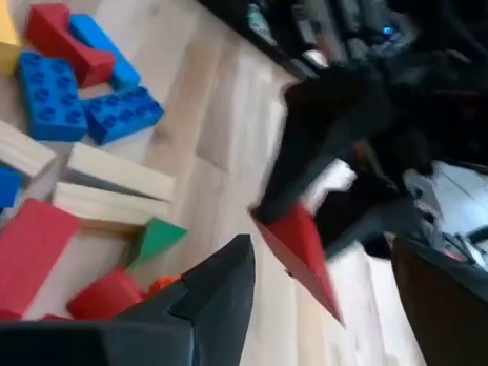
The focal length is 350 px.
Query: To be centred horizontally in the shot, must the small red block @ column 112, row 295 move to the right or to the left?
Result: Right.
Query: State whether the gripper appears to the left or right of the blue brick @ column 57, row 121 in the photo.
Result: Right.
Query: can you tell me if the blue brick @ column 57, row 121 is down or up from the small red block @ column 112, row 295 in the picture?
Result: Up.
